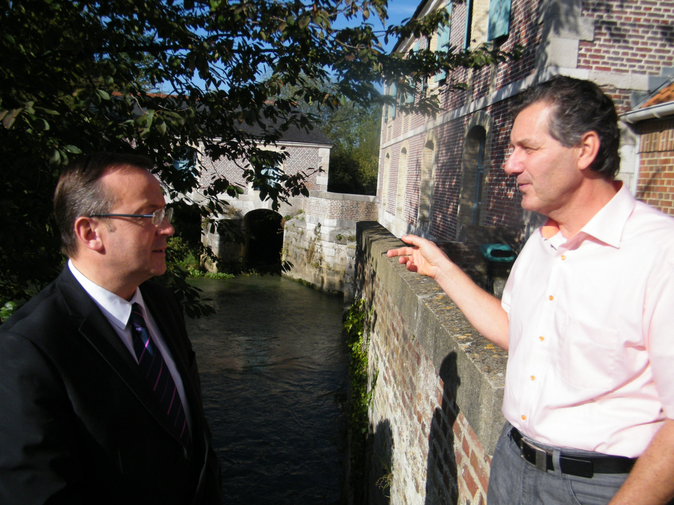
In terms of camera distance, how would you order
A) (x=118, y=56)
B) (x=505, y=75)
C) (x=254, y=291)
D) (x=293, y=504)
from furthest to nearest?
(x=254, y=291)
(x=505, y=75)
(x=293, y=504)
(x=118, y=56)

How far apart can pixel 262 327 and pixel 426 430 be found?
11.7 meters

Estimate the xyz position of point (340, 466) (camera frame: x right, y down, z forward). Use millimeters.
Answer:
(54, 3125, 6934)

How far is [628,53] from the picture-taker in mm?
6680

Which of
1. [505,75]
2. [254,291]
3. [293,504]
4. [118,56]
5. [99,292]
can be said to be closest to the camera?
[99,292]

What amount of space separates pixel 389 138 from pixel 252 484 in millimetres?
14270

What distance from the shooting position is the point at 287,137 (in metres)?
23.1

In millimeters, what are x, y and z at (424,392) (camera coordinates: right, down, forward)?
(495, 787, 2676)

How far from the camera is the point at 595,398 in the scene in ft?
4.01

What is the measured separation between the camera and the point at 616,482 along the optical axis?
1.21 metres

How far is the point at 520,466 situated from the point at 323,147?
2248 cm

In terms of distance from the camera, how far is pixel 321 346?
1276 centimetres

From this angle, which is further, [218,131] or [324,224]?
[324,224]

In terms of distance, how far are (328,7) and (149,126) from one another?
6.62ft

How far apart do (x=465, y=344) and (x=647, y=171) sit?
5723mm

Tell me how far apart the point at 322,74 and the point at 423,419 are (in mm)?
3338

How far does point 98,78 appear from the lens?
332cm

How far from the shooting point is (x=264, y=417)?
8.66 meters

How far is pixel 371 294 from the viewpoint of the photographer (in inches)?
213

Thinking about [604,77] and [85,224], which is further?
[604,77]

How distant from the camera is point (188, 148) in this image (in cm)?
386

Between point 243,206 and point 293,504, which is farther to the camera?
point 243,206

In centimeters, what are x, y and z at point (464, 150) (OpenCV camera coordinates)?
(265, -211, 986)
